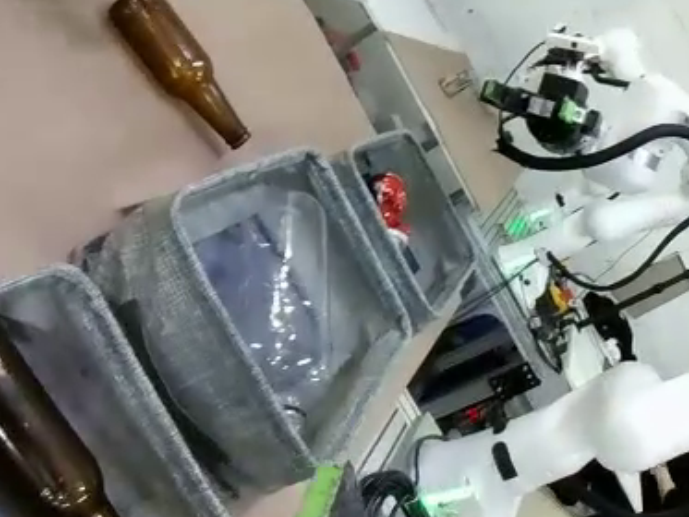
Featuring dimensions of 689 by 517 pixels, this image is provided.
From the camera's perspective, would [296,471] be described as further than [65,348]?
Yes

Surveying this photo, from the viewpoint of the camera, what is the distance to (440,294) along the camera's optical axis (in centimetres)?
83.4

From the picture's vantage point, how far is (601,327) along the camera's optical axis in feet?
8.48

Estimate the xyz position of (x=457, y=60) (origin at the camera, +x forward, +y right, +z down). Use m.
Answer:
(2.520, 0.428, -0.781)

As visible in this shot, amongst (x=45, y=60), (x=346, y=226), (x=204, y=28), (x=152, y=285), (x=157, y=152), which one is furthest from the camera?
(x=204, y=28)

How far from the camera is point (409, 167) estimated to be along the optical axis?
0.97 m

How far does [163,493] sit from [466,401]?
1823mm

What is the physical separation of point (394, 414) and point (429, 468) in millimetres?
113

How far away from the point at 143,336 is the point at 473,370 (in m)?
1.90

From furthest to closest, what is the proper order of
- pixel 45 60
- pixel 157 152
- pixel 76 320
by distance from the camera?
1. pixel 157 152
2. pixel 45 60
3. pixel 76 320

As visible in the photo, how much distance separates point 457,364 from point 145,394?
208.5 cm

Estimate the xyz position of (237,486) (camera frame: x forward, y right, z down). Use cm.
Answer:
(45.9, -8.0, 16.2)

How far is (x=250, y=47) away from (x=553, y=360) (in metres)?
1.51

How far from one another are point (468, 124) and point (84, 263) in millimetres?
1906

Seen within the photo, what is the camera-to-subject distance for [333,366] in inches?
25.78

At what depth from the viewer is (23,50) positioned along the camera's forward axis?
0.49 meters

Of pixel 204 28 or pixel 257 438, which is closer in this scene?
pixel 257 438

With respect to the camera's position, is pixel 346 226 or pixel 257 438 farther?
pixel 346 226

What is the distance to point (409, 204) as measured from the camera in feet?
3.21

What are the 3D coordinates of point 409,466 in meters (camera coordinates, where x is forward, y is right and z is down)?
(0.978, 0.094, 0.315)

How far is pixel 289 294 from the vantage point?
0.66m

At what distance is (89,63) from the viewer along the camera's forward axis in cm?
55.6

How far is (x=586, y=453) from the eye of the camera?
33.76 inches
